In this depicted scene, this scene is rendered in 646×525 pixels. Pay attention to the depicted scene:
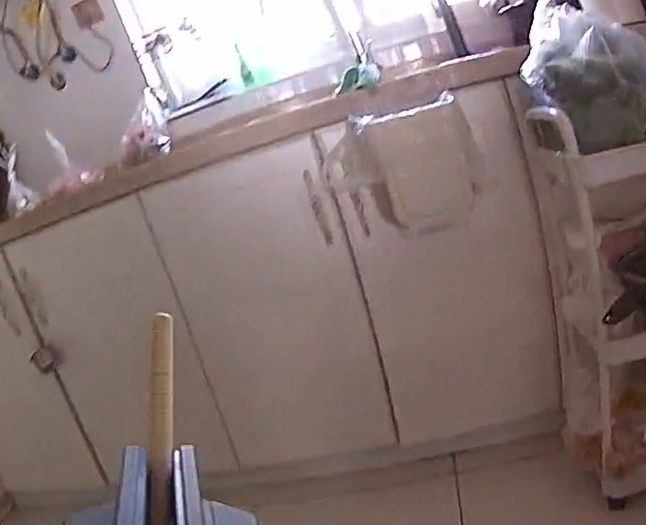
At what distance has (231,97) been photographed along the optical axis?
5.078ft

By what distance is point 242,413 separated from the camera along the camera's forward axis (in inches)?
46.45

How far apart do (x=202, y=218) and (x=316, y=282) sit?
249mm

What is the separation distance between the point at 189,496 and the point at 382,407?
3.567 feet

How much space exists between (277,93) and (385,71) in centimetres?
32.0

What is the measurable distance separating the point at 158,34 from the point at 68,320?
2.937ft

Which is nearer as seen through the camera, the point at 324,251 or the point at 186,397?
the point at 324,251

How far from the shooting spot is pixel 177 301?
1.117 metres

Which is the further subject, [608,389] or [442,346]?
[442,346]

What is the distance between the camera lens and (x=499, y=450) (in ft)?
3.780

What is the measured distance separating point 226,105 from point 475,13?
765 mm

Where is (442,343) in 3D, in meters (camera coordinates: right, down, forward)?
(0.238, 0.150, 1.085)

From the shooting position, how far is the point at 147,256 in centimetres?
109.8

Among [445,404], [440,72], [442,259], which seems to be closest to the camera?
[440,72]

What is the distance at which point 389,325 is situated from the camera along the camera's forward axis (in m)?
1.087

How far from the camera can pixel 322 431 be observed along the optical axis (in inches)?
46.33

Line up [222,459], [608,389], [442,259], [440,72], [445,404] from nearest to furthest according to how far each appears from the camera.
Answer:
1. [608,389]
2. [440,72]
3. [442,259]
4. [445,404]
5. [222,459]

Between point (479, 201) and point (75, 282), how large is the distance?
834 mm

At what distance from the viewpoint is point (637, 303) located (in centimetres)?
81.6

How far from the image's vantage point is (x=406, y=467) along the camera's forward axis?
3.889 ft

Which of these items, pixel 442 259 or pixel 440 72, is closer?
pixel 440 72

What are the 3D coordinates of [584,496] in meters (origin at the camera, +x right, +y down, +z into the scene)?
(0.531, 0.411, 0.938)

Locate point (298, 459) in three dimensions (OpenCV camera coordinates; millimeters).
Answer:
(-43, 431, 1205)
